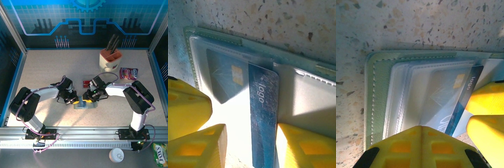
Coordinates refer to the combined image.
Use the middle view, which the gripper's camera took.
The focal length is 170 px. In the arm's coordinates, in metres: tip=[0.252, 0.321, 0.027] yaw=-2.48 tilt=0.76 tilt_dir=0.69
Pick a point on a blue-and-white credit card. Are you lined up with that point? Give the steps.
Blue-and-white credit card: at (263, 110)
Spot straight below the gripper: (260, 124)
Offset right in the image: about 0.002 m
Offset up in the image: about 0.012 m
Image right, in the arm's axes = (cos(yaw), sin(yaw)) = (cos(-2.48), sin(-2.48)) = (-0.789, -0.614)
Image up, in the arm's axes = (-sin(yaw), cos(yaw)) = (0.614, -0.789)
Move = offset right * image right + offset up * image up = 0.002 * (-0.789, -0.614) + 0.012 * (0.614, -0.789) = (0.006, -0.011) m
Target = tip + move = (0.252, 0.321) + (0.006, -0.011) = (0.258, 0.310) m
Distance to move = sqrt(0.006^2 + (-0.011)^2) = 0.013 m
Lined up (within 0.02 m)? 0.013 < 0.02, so yes
